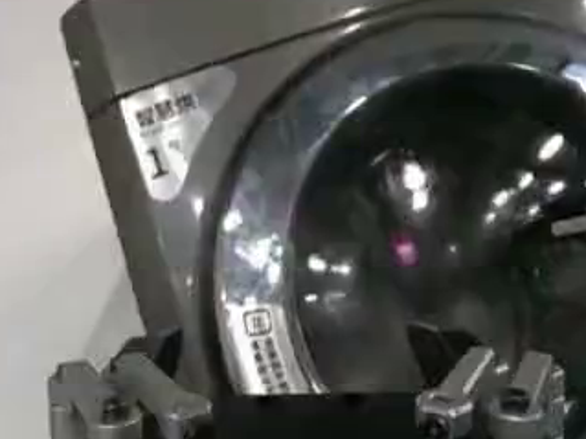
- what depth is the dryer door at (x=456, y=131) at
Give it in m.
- 0.671 metres or so.
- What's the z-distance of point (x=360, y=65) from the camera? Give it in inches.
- It's roughly 25.1 inches from the lens.
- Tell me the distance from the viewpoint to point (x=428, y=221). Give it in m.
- The depth is 0.680 metres.
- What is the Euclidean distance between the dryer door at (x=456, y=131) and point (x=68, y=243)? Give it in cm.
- The distance is about 96.9 centimetres.
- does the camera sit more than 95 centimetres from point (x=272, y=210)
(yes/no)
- no
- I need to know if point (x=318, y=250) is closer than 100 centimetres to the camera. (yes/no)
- yes
